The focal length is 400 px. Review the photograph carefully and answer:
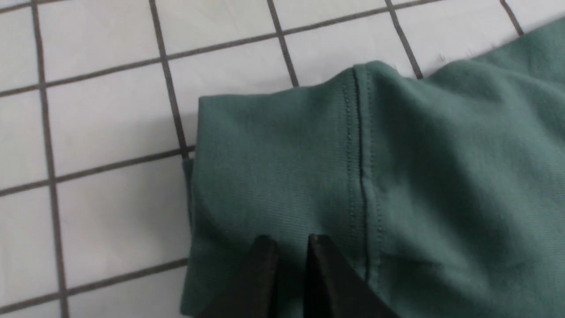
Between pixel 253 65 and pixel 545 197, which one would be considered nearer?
pixel 545 197

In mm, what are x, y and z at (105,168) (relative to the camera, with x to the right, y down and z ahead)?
(-63, 2, 141)

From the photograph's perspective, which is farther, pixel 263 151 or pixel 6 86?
pixel 6 86

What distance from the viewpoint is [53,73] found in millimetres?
152

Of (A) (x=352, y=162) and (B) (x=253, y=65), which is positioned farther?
(B) (x=253, y=65)

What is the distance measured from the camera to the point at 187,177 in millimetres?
137

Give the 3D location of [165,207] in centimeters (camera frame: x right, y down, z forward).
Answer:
(-4.1, 1.5, 13.7)

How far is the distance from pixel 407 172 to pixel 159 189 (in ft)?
0.277

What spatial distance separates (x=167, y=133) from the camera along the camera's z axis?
0.145m

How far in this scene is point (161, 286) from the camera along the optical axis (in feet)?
0.424

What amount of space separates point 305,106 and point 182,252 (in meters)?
0.064

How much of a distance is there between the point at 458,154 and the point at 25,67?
6.27 inches

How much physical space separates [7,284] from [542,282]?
167mm

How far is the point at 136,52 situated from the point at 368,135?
94 mm

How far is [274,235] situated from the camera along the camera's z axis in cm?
12.0

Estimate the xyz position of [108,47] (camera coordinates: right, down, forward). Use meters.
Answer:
(-0.068, -0.045, 0.155)

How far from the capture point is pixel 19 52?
155 mm

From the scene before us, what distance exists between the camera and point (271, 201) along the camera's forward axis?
0.124 metres

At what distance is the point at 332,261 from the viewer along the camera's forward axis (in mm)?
97

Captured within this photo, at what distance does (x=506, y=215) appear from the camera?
0.400ft

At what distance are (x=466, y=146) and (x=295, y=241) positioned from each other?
6.2 centimetres
